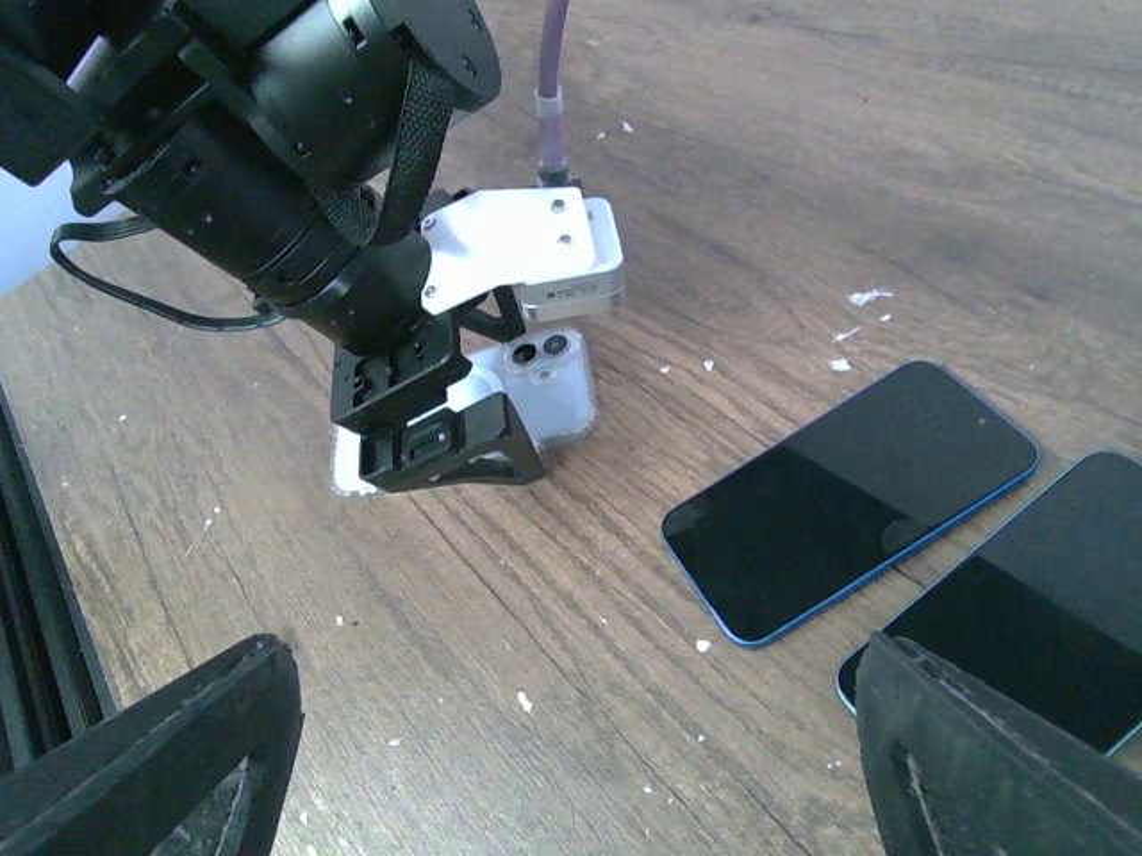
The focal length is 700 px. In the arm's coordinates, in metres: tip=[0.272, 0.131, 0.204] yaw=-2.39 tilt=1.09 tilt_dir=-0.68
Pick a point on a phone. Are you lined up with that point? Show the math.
Phone: at (850, 494)
Where the gripper would land if lowered straight down: (713, 834)
Gap right in the image ≈ 0.071 m
Gap up in the image ≈ 0.123 m
Image right, in the arm's axes = (cos(yaw), sin(yaw)) = (cos(-2.39), sin(-2.39)) = (-0.731, -0.683)
Image up, in the arm's axes = (-sin(yaw), cos(yaw)) = (0.683, -0.731)
Move = gap right × image right + gap up × image up = 0.071 × (-0.731, -0.683) + 0.123 × (0.683, -0.731) = (0.032, -0.138) m
Goal = tip + move = (0.272, 0.131) + (0.032, -0.138) = (0.304, -0.007) m
Length of the move = √(0.032² + (-0.138)²) = 0.142 m
Lined up (within 0.02 m)? 0.142 ≥ 0.02, so no
